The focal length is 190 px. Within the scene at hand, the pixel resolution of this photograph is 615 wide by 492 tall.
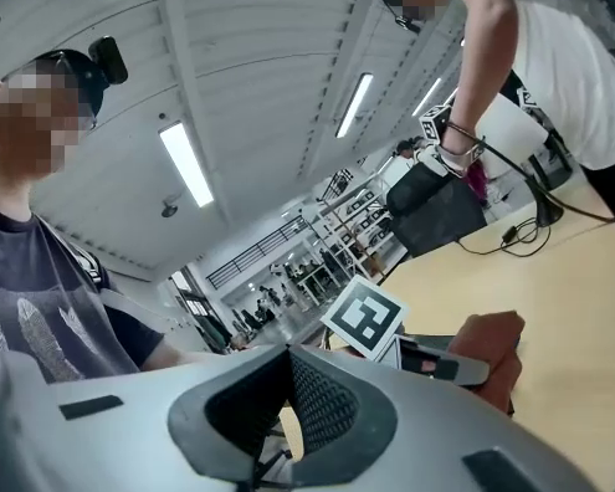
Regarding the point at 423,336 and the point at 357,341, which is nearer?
the point at 357,341

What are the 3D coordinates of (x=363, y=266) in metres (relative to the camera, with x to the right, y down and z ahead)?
(1.048, 0.376, 3.441)

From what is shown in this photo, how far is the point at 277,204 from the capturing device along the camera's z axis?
390.0 cm

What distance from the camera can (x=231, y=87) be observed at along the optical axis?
152.1 cm

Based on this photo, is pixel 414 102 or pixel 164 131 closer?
pixel 164 131

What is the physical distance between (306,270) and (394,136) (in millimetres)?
4339

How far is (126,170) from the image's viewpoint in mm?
1360

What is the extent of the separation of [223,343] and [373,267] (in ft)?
10.806

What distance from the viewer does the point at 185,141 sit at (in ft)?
4.273

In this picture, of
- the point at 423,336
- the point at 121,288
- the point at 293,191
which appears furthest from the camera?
the point at 293,191

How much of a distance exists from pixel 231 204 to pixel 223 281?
5.391 ft

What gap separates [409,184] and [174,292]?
4.457 meters

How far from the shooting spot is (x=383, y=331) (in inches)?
6.23

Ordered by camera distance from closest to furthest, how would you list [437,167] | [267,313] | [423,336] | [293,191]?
[423,336] → [437,167] → [267,313] → [293,191]

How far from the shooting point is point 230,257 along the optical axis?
3869mm

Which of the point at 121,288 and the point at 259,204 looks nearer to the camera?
the point at 121,288

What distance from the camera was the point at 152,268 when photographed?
3025 mm

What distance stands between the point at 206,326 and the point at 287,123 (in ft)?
12.897

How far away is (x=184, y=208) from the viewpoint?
247.0cm

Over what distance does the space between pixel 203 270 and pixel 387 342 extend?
4349 millimetres

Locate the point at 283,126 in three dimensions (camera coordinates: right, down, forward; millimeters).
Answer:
(-325, -1786, 2533)

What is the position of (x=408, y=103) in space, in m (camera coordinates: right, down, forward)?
(2.605, -3.636, 3.923)

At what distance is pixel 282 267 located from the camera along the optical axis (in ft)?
12.604
